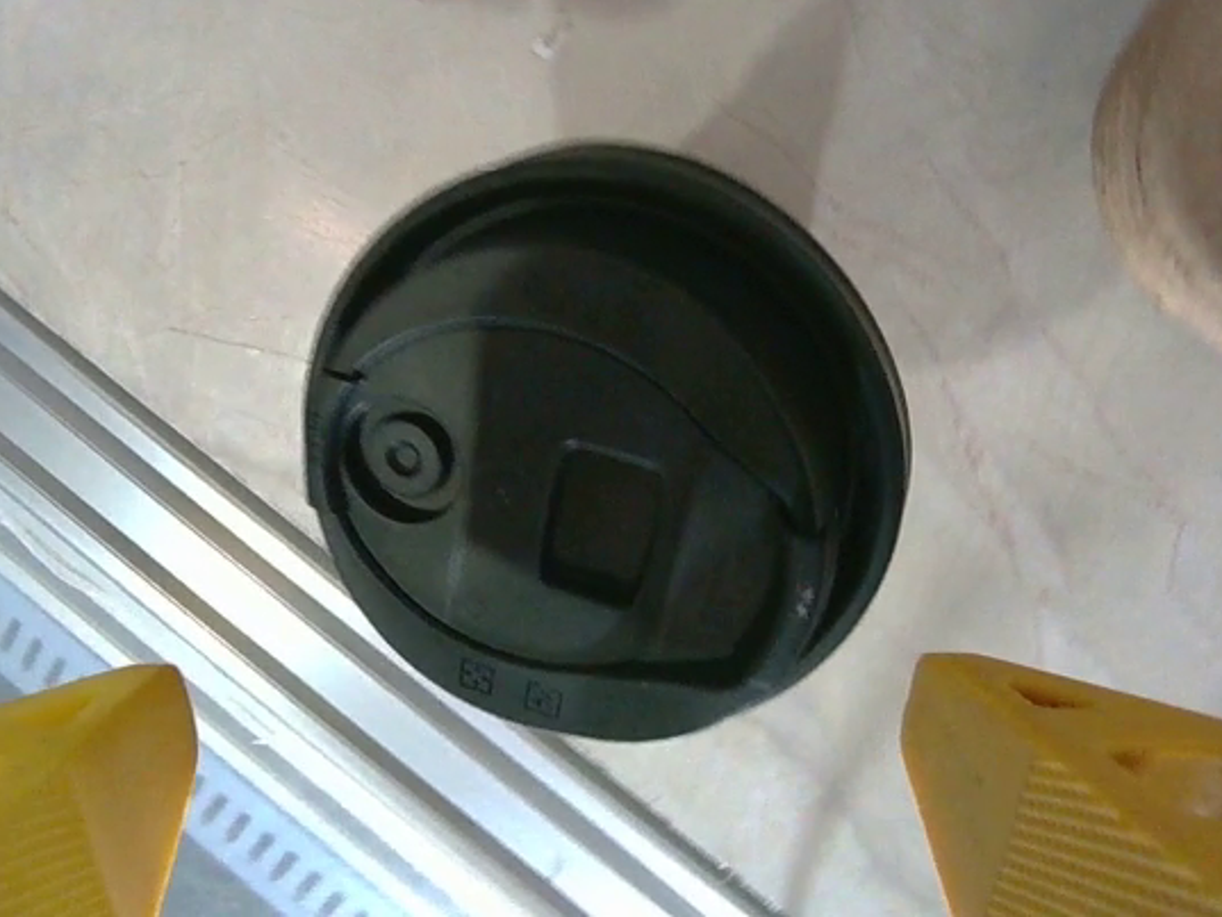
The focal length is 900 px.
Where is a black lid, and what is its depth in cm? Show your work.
Pixel: (604, 410)
Edges: (489, 172), (722, 716)
Span in the image = √((722 - 489)² + (716 - 172)²) = 592 px
Actual span ≈ 7.9 cm
Distance from the camera = focal length × actual span / span in the image = 900 × 7.9 / 592 = 12.0 cm
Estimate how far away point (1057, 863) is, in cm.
6.9
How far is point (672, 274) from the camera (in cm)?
10.6
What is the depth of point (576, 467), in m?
0.116
